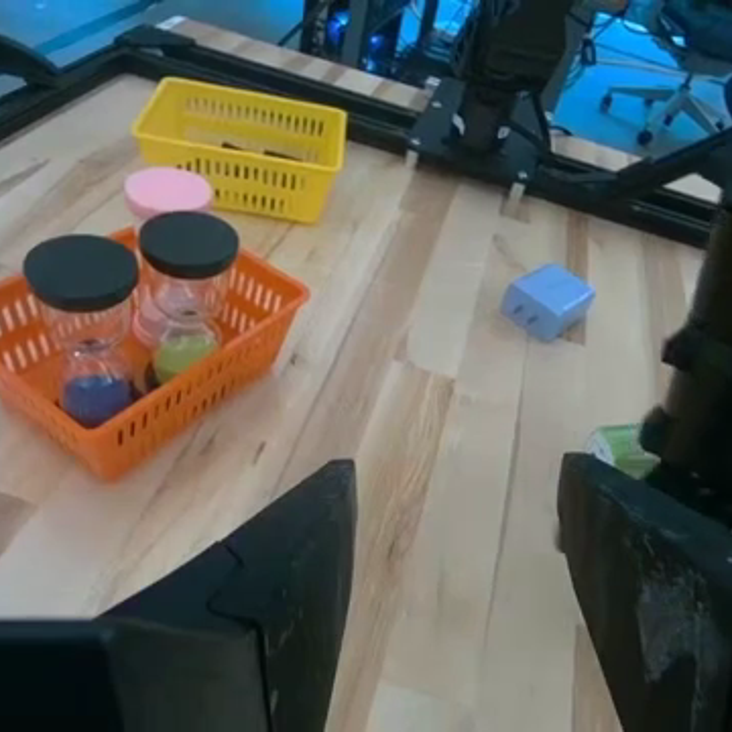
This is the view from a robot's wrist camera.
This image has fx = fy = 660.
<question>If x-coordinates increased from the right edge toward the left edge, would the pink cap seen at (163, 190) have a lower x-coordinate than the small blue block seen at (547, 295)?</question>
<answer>no</answer>
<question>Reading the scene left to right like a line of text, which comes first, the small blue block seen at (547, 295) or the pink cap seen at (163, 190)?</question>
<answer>the pink cap</answer>
